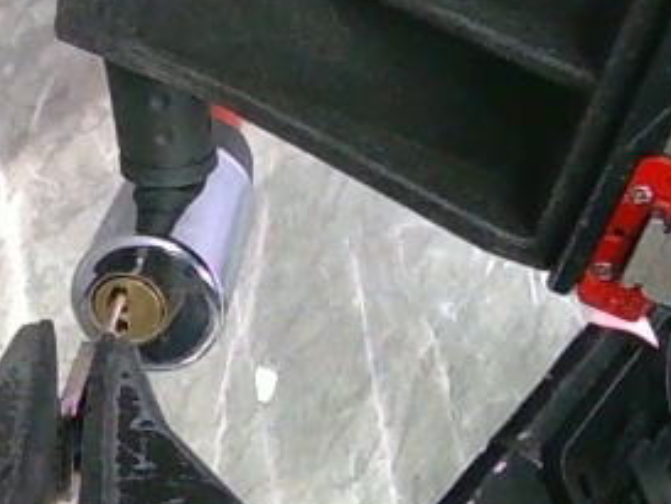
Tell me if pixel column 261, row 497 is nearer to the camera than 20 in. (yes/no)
yes
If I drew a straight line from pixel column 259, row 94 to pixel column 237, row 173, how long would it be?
1.2 in
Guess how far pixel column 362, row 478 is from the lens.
13.2 in
